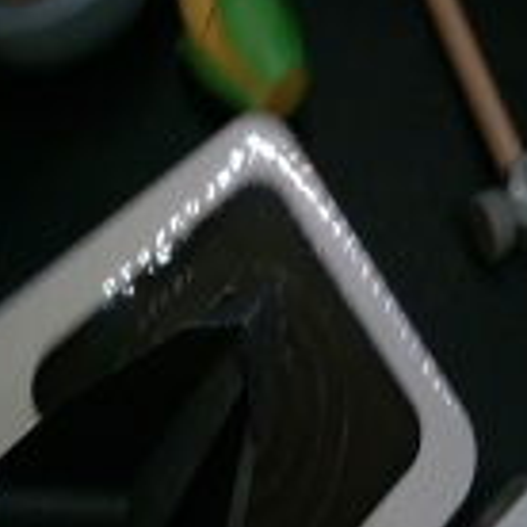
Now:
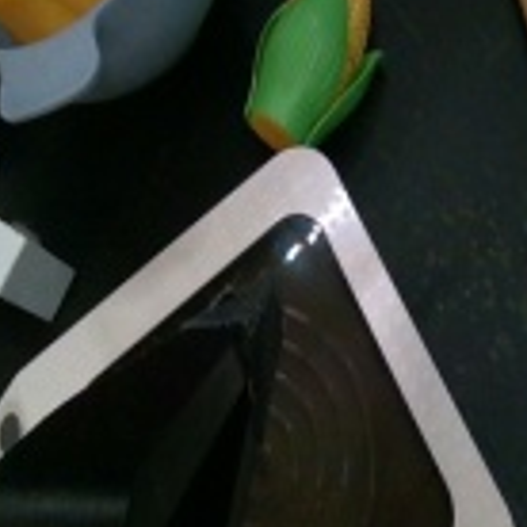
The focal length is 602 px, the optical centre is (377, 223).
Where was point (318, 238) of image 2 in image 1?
[281, 205]
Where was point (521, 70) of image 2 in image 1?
[431, 65]
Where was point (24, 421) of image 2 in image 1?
out of view
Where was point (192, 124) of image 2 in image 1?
[119, 103]
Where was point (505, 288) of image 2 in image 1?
[433, 246]
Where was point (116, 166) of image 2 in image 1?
[33, 143]
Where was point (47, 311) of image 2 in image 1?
out of view
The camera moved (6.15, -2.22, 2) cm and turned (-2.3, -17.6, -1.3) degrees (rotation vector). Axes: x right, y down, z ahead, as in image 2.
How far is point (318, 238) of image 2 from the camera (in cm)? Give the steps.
In image 1: (281, 205)
Lens distortion: small
Without the rotation = (281, 205) rotated by (2.3, 17.6, 1.3) degrees = (468, 181)
Parallax in x = 468 − 318 = 150 px
Pixels from centre = 468 − 377 = 91 px
Depth = (focal length × move right − pixels from centre × move ahead) ÷ parallax = (602 × 6.15 − 91 × 2) ÷ 150 = (3702.3 − 182) ÷ 150 = 3520.3 ÷ 150 = 23.5 cm
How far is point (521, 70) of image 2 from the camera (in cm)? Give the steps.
In image 1: (431, 65)
Lens distortion: small, but non-square pixels can throw off triangulation
Depth ≈ 28.1 cm
